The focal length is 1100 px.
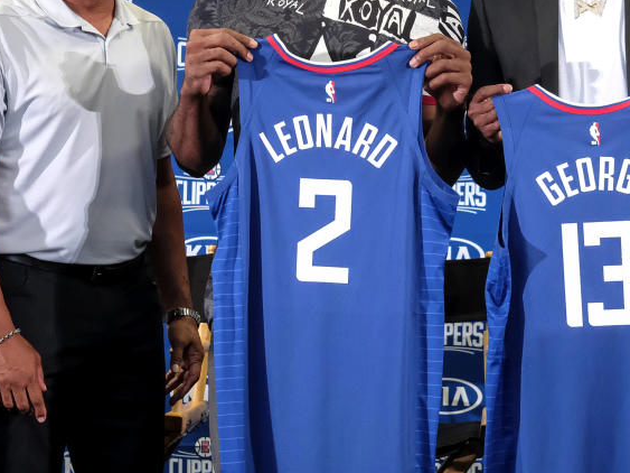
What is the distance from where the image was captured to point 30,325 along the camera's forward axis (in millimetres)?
2713

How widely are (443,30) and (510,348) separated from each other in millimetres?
756

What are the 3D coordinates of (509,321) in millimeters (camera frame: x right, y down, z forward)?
(439, 190, 2466)

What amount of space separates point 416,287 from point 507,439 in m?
0.42

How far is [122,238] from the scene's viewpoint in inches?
110

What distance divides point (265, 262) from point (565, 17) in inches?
38.4

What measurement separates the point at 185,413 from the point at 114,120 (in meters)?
1.21

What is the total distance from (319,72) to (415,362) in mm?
667

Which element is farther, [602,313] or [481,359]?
[481,359]

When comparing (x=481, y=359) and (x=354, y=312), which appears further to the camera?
(x=481, y=359)

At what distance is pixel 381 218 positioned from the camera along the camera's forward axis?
2402mm

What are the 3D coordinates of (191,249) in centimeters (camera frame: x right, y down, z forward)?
(-48, 5, 435)

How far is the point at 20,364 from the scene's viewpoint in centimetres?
262

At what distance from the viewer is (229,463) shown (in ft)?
7.82

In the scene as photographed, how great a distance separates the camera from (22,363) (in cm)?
262

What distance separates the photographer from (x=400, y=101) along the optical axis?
2411mm

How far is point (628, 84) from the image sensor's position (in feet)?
8.51

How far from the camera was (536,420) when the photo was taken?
2.44 metres

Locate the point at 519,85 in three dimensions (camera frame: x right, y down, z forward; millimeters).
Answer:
(500, -367, 2673)

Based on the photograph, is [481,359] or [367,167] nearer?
[367,167]

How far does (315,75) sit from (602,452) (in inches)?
41.4
